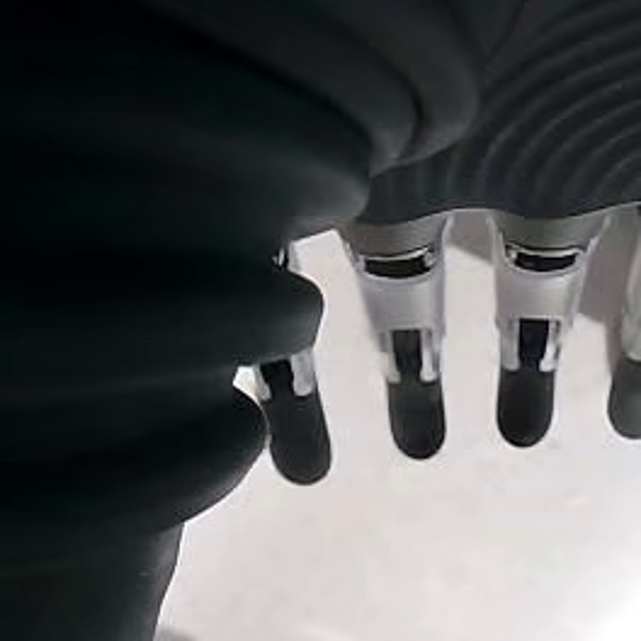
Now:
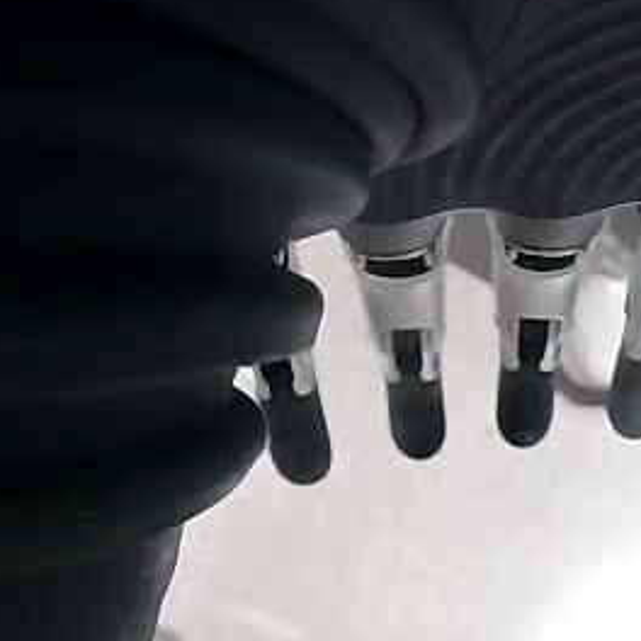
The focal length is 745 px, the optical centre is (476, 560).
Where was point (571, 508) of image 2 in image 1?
out of view
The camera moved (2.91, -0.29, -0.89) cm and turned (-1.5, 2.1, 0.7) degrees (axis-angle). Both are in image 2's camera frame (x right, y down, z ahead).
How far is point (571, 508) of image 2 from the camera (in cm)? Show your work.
In image 1: out of view, so can't triangulate
Estimated depth ≈ 55.8 cm
